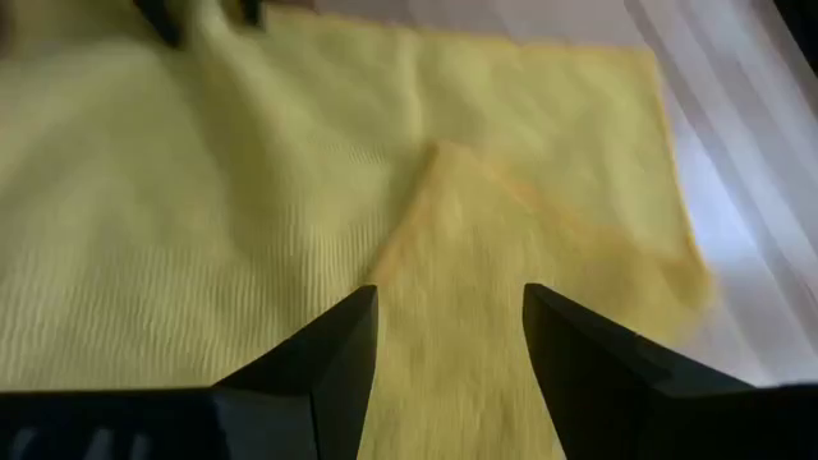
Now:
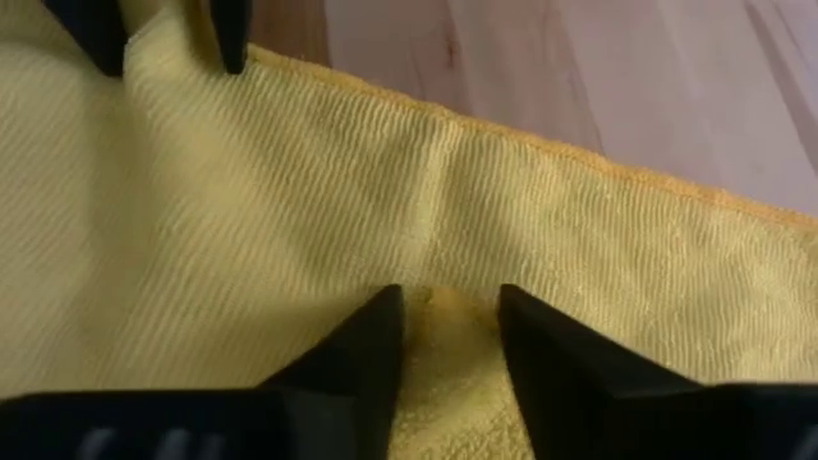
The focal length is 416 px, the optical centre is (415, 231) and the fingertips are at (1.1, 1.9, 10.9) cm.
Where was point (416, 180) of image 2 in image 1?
[403, 81]
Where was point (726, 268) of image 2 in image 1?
[595, 95]
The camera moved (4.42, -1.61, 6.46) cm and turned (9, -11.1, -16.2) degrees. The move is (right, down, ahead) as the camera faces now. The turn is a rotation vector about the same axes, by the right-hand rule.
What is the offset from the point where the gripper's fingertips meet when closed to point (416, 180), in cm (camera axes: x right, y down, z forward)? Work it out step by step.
Match in image 1: (403, 81)
Lens distortion: small
Without the rotation = (403, 81) rotated by (-9, 11.1, 16.2) degrees = (515, 162)
Disparity in x = 515 - 416 = 99 px
Pixels from centre = 515 - 415 = 100 px
Depth = (focal length × move right - pixels from centre × move ahead) / disparity = (416 × 4.42 - 100 × 6.46) / 99 = (1838.72 - 646) / 99 = 1192.72 / 99 = 12.0 cm
Right of the camera = (x - centre x) × depth / focal length = (416 - 415) × 12.0 / 416 = 0.0 cm
Down from the camera = (y - centre y) × depth / focal length = (180 - 231) × 12.0 / 416 = -1.5 cm
Offset = (right, down, depth) - fingertips = (0.0, -1.5, 12.0) - (1.1, 1.9, 10.9) = (-1.1, -3.4, 1.1) cm
Between the fingers? no
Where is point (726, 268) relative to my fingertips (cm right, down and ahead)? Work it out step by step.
Match in image 1: (595, 95)
Lens distortion: small
Without the rotation = (595, 95) rotated by (-9, 11.1, 16.2) degrees = (718, 223)
Disparity in y = 223 - 268 = -45 px
Pixels from centre = 223 - 231 = -8 px
Depth = (focal length × move down - pixels from centre × move ahead) / disparity = (416 × (-1.61) - (-8) × 6.46) / (-45) = (-669.76 - (-51.68)) / (-45) = -618.08 / (-45) = 13.7 cm
Right of the camera ≈ 10.4 cm
Down from the camera ≈ 1.3 cm
Offset = (right, down, depth) - fingertips = (10.4, 1.3, 13.7) - (1.1, 1.9, 10.9) = (9.3, -0.6, 2.8) cm
Between the fingers? no
